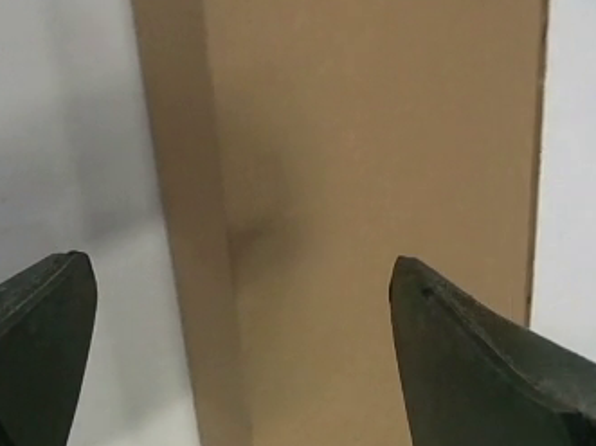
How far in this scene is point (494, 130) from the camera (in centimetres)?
22.5

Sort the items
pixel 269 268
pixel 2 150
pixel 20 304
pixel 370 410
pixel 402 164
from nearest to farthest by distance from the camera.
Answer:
1. pixel 20 304
2. pixel 2 150
3. pixel 269 268
4. pixel 402 164
5. pixel 370 410

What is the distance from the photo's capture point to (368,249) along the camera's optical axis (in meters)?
0.20

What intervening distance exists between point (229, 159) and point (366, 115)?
4.4 cm

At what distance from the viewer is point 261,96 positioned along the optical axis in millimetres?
159

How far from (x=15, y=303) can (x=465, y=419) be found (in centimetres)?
6.8

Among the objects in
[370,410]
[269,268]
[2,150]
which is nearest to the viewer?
[2,150]

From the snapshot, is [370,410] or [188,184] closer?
[188,184]

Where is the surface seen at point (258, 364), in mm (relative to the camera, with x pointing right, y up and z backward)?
(-10, -36, -184)

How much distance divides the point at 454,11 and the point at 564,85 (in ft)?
0.46

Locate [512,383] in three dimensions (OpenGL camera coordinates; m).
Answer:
(0.024, -0.018, -0.082)

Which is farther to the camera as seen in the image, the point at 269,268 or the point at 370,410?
the point at 370,410

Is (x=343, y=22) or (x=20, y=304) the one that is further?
(x=343, y=22)

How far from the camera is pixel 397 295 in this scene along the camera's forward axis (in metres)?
0.14

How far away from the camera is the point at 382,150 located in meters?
0.19

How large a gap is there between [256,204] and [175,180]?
0.02m

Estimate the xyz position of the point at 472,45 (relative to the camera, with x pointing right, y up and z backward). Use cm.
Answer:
(5.1, 5.2, -20.6)

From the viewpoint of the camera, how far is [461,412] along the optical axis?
96 millimetres

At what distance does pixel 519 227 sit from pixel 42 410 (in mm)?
184

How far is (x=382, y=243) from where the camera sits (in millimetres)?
203

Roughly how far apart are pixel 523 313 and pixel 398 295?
0.496ft

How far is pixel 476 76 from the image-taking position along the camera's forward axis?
0.690 ft

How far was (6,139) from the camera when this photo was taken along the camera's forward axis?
15.3 centimetres
